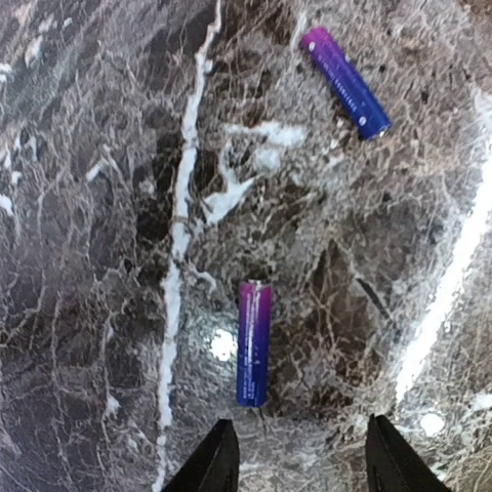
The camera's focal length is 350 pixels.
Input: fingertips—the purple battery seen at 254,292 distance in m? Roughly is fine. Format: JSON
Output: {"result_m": 0.04}
